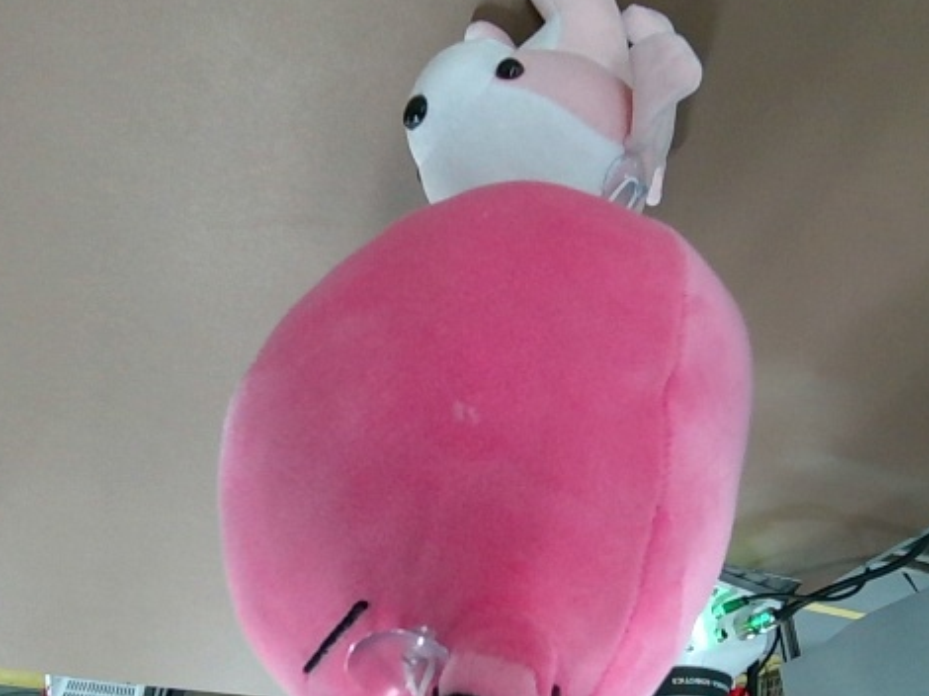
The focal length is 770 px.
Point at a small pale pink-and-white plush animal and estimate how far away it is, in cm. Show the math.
Location: (522, 105)
Opposite edges: (415, 82), (695, 92)
Span in the image = sqrt((695 - 415)^2 + (92 - 82)^2) = 280 px
Physical span ≈ 11.5 cm
Depth = focal length * physical span / span in the image = 770 * 11.5 / 280 = 31.6 cm
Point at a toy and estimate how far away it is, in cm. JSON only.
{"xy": [483, 422], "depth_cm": 16.3}
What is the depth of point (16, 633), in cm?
110.6
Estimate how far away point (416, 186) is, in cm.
49.4
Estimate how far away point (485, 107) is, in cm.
30.5
